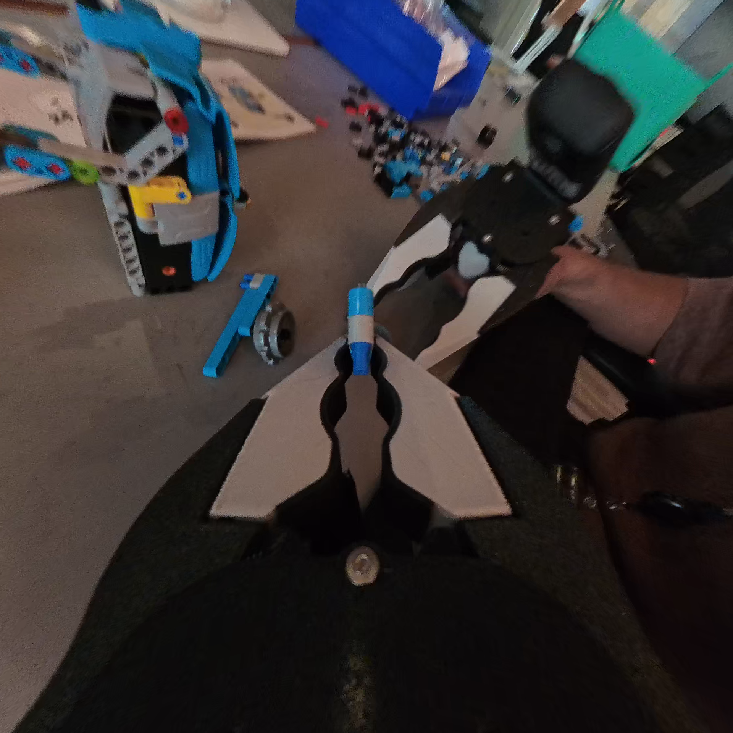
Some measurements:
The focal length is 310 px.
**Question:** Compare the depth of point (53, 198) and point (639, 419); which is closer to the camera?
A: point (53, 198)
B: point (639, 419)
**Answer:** A

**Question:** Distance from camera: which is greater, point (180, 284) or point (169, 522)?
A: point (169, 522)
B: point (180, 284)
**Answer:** B

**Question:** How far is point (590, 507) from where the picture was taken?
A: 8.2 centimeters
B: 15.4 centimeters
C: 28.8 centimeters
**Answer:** C

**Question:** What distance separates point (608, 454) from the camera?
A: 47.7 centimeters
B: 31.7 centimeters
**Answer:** B

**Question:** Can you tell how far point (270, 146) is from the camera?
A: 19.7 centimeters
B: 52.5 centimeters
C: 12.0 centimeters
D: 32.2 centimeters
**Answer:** D

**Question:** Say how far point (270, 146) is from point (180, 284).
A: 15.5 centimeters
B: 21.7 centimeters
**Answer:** B

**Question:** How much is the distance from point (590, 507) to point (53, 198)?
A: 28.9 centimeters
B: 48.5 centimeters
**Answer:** B

